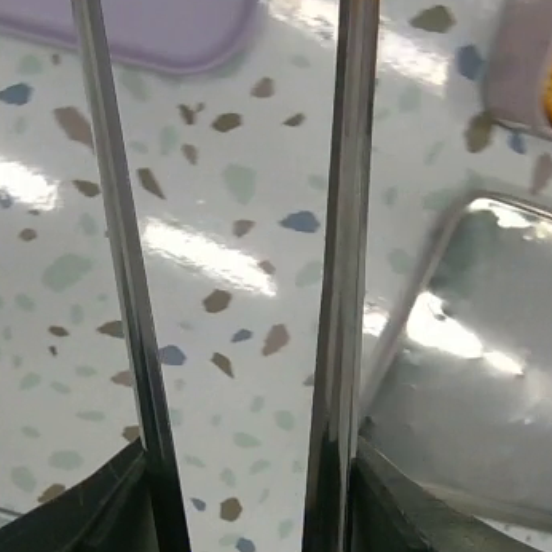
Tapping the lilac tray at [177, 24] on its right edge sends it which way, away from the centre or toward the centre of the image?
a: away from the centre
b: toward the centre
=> a
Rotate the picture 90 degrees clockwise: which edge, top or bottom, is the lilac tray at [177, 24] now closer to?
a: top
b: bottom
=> a
